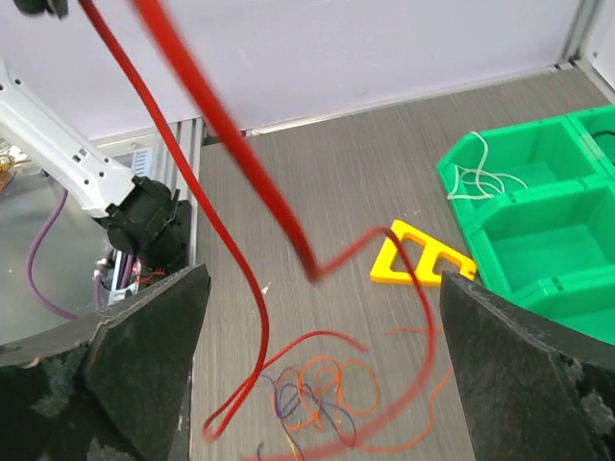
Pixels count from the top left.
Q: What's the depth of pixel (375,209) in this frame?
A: Around 61.9 centimeters
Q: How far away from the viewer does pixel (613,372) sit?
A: Around 5.8 centimeters
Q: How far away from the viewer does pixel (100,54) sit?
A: Around 70.2 centimeters
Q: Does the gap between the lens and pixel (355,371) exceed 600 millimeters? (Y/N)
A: N
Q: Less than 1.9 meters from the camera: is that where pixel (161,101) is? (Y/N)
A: Y
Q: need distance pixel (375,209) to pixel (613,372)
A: Around 56.6 centimeters
